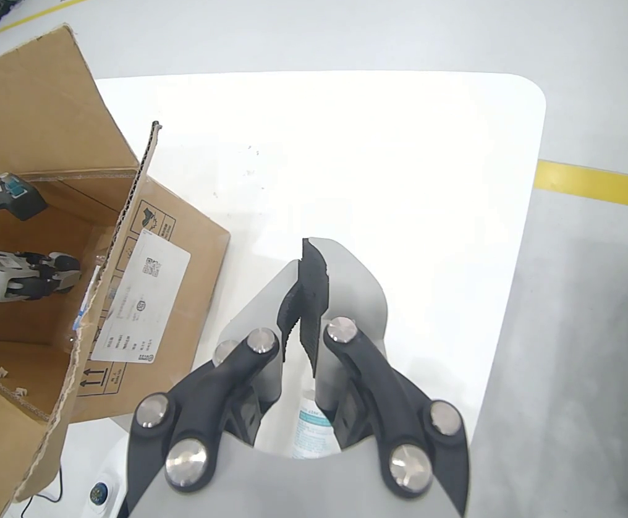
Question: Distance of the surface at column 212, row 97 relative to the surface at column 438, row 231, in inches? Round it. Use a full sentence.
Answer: A string stretched from the surface at column 438, row 231 to the surface at column 212, row 97 would measure 18 in.

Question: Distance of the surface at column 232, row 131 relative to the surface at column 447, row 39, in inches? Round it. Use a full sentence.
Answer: A string stretched from the surface at column 447, row 39 to the surface at column 232, row 131 would measure 45 in.

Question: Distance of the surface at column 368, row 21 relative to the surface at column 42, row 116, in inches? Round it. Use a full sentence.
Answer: A string stretched from the surface at column 42, row 116 to the surface at column 368, row 21 would measure 58 in.

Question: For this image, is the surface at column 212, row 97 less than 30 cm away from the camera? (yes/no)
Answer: no

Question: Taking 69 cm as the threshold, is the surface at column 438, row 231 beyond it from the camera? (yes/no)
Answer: no

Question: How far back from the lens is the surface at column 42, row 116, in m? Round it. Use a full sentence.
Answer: Along the camera's viewing axis, the surface at column 42, row 116 is 0.27 m out.

